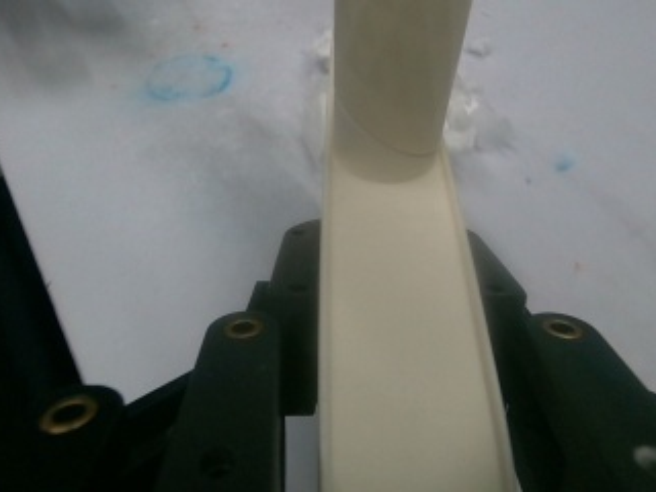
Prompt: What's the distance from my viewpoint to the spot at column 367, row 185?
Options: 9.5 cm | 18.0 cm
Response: 9.5 cm

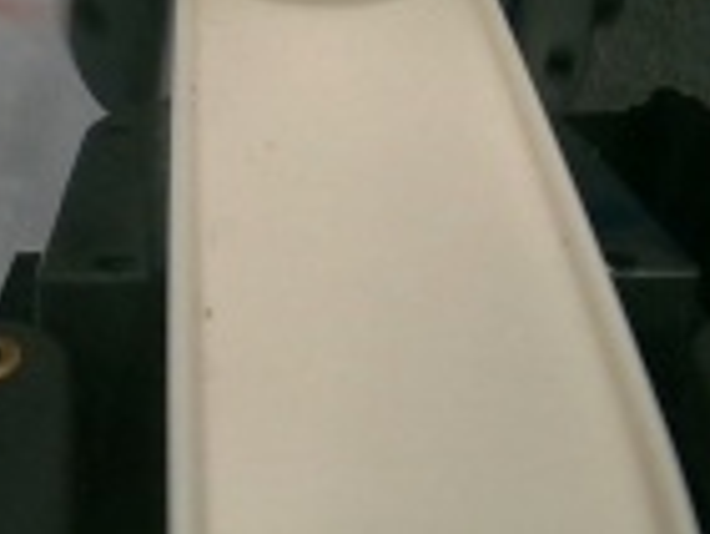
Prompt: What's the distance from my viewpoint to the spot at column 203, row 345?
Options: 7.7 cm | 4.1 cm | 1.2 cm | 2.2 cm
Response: 7.7 cm

